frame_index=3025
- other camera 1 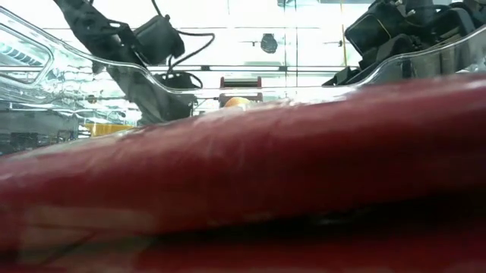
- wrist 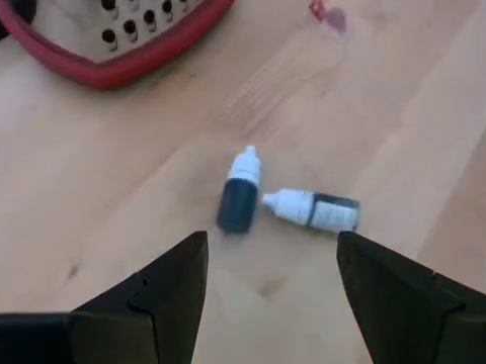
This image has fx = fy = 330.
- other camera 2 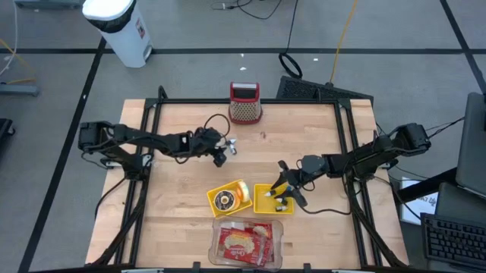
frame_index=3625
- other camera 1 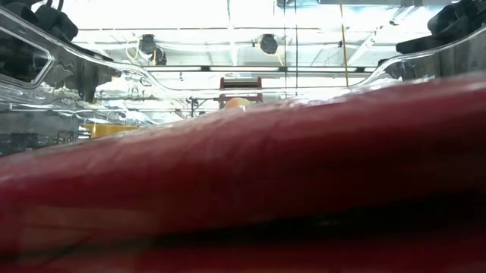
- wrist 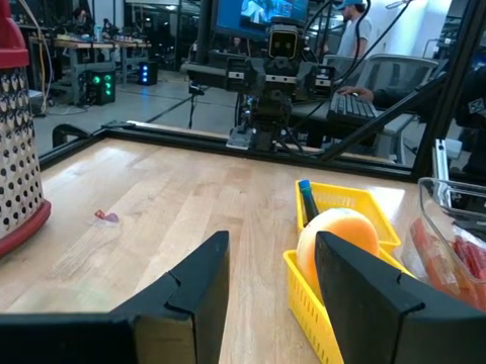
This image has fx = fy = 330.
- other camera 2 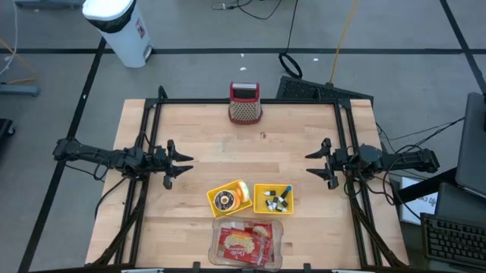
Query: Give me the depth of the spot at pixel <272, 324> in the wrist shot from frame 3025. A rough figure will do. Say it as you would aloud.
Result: one hundred fifty-five millimetres
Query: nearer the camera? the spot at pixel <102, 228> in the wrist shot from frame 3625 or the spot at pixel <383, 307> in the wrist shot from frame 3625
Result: the spot at pixel <383, 307> in the wrist shot from frame 3625
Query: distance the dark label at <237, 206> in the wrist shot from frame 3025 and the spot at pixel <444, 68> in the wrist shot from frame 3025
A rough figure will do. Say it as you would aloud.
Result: one hundred seventy-nine millimetres
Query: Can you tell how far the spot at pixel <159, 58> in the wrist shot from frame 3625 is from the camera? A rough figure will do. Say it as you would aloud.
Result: four thousand six hundred twenty-three millimetres
